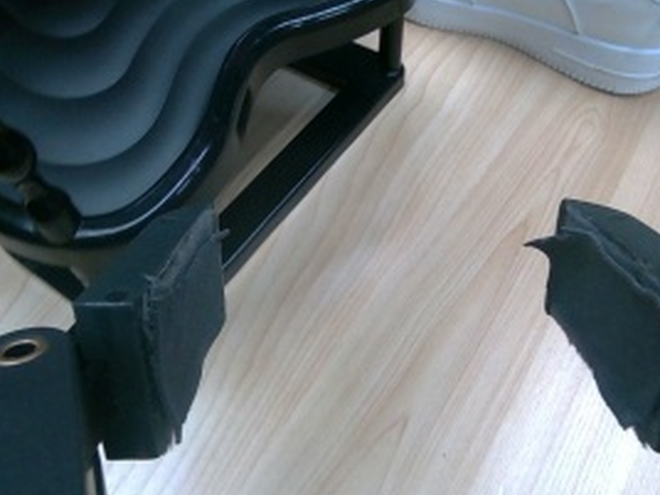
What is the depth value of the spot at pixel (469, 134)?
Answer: 14.4 in.
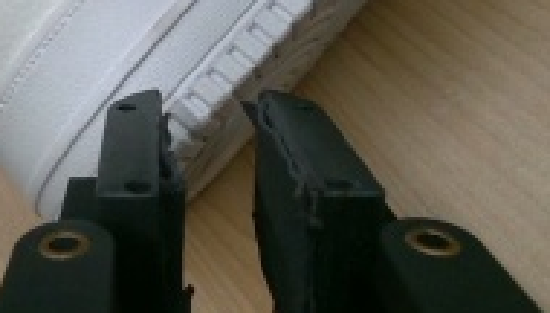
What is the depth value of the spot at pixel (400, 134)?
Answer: 7.2 in.
